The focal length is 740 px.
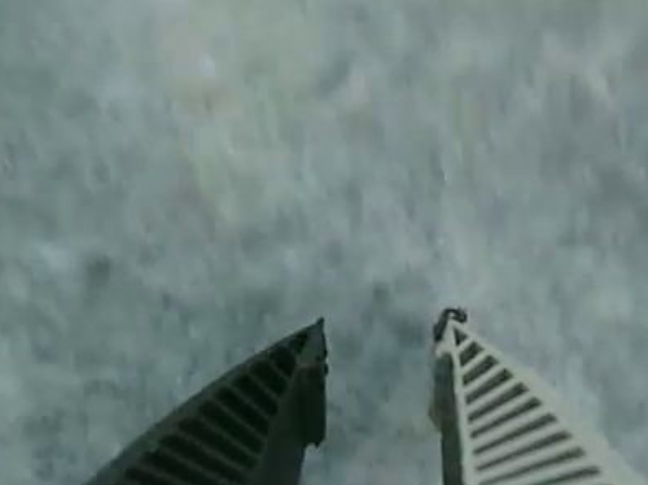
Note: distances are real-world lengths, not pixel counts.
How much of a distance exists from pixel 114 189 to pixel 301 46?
0.044m

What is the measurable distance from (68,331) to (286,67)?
0.209 feet

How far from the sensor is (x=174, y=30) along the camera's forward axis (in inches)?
5.65

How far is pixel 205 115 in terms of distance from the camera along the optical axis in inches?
5.53

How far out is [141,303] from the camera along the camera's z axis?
13.7 cm

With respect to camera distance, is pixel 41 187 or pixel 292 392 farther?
pixel 41 187

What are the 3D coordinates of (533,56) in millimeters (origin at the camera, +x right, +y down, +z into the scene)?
(38, -34, 133)

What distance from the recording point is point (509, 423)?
0.097 metres

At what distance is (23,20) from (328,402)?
0.096 meters

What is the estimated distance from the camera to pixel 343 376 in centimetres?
13.1

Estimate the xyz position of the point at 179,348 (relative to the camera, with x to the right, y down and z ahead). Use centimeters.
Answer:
(-2.6, 1.9, 13.6)

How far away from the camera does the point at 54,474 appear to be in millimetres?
136

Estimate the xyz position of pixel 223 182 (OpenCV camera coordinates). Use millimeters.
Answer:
(-19, -11, 138)

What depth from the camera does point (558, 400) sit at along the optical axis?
10.0 centimetres

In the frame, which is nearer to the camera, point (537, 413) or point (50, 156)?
point (537, 413)

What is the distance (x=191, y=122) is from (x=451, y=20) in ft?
0.172

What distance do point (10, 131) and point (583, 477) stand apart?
119mm

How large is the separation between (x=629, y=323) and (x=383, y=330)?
0.042 meters

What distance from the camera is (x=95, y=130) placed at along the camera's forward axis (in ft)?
0.470

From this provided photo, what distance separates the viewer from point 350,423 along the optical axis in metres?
0.130

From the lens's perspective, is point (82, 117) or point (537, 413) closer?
point (537, 413)
